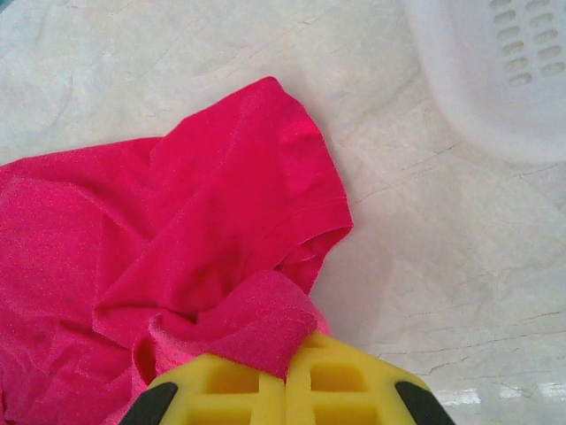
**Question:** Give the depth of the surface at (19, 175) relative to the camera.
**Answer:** 37.3 cm

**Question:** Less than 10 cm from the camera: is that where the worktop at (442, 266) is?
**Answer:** Nope

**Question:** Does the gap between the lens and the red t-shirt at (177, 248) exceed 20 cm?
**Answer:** Yep

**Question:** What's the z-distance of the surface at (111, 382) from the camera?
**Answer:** 33.4 cm

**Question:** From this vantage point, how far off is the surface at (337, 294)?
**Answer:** 26.1 cm

